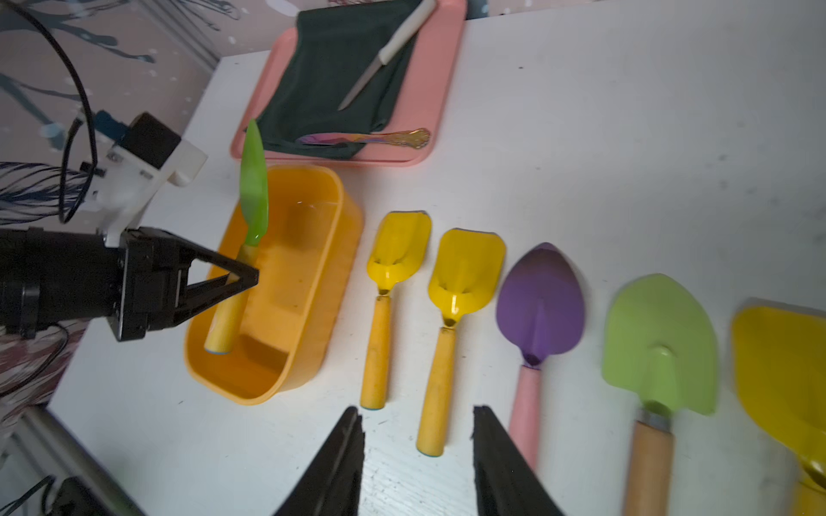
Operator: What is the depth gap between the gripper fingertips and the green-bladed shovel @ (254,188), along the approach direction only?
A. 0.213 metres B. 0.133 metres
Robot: A.
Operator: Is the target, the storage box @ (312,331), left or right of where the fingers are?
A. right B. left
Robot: B.
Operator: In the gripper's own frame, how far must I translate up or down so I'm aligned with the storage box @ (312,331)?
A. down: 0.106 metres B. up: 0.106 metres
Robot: A.
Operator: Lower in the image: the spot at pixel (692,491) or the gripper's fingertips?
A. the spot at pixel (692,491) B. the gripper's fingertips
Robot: A.
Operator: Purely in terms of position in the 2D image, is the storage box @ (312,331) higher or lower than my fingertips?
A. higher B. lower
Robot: A.
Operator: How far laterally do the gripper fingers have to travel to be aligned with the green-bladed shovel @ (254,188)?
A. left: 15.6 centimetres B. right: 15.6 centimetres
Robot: A.
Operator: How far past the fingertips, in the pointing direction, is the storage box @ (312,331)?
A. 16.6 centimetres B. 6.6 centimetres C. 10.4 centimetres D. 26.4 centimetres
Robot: A.
